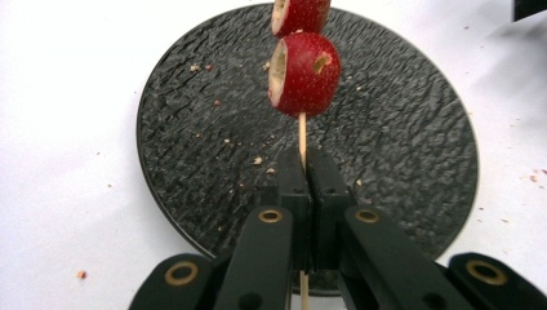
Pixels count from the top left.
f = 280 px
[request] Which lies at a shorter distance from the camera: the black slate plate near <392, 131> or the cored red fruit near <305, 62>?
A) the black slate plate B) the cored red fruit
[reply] B
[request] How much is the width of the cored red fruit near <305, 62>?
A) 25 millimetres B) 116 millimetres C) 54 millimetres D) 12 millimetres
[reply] A
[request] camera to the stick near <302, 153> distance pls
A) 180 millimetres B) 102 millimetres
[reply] B
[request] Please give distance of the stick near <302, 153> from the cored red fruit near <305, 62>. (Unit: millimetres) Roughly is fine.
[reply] 32 millimetres
